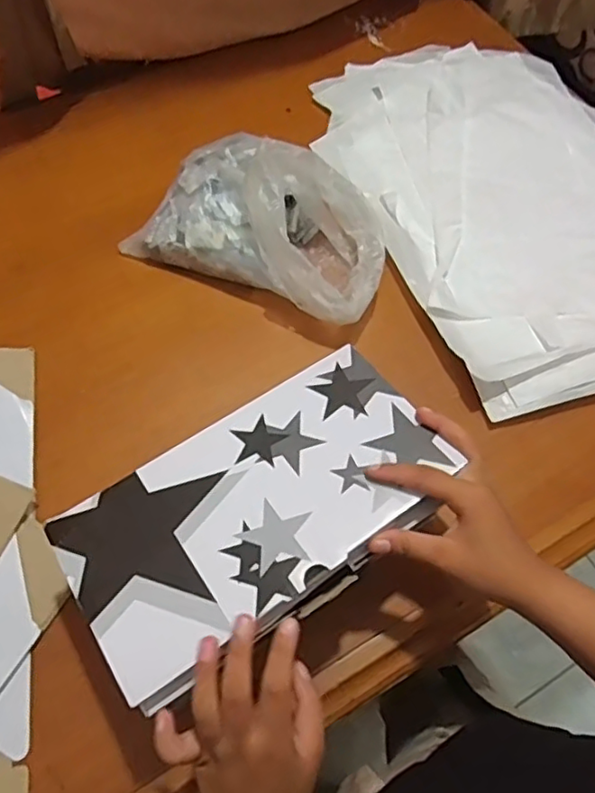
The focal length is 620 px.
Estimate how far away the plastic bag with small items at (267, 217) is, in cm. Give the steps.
Edges: (168, 189), (385, 260)
True span: about 23.7 cm
Apparent span = sqrt((385 - 168)^2 + (260 - 189)^2) = 228 px
Distance from the camera = focal length * true span / apparent span = 620 * 23.7 / 228 = 64.4 cm
